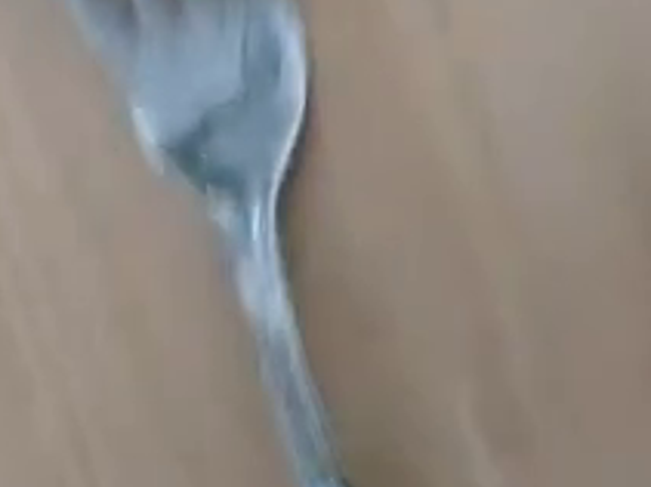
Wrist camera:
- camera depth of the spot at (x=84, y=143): 6.0 inches
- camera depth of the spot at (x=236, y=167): 5.6 inches
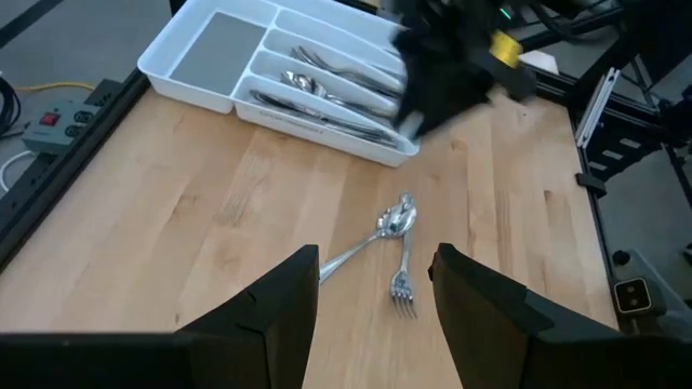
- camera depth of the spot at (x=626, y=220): 72.6 inches
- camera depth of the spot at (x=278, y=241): 16.5 inches
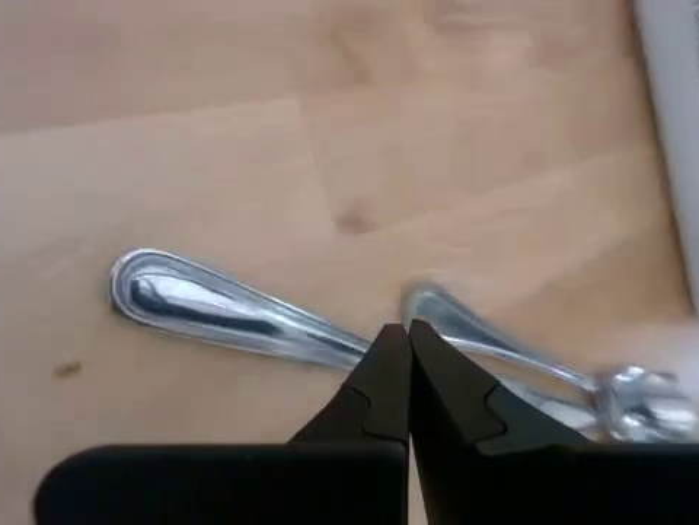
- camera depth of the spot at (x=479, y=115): 7.3 inches
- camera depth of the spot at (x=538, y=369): 7.8 inches
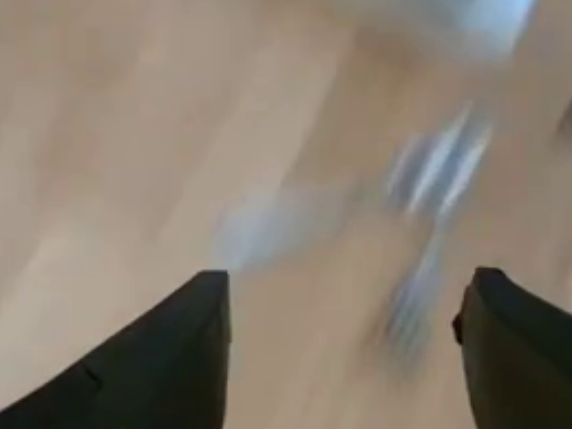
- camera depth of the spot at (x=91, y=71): 15.5 inches
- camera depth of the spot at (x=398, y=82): 18.7 inches
